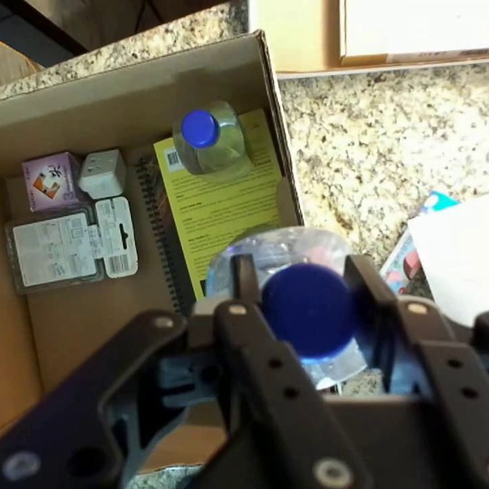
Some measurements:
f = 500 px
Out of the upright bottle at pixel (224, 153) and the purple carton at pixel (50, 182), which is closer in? The upright bottle
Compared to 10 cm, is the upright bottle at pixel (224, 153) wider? No
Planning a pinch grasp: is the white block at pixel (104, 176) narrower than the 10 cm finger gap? Yes
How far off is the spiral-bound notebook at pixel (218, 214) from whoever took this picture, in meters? ~0.591 m
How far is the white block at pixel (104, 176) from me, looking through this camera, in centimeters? ~59.3 cm
